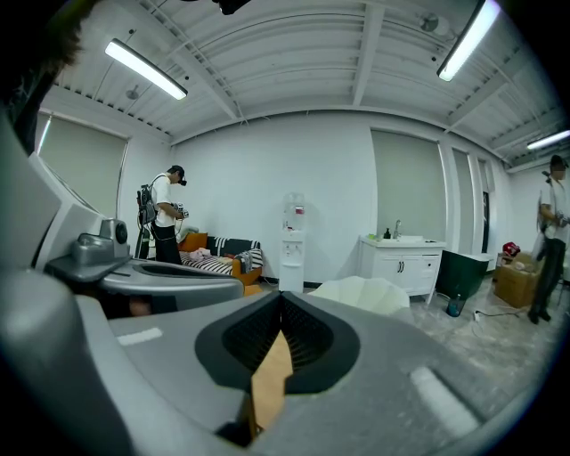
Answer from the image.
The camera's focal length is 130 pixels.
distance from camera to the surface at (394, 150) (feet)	5.1
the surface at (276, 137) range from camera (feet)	6.1
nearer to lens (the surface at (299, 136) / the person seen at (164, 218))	person seen at (164, 218)
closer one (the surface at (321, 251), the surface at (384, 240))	surface at (384, 240)
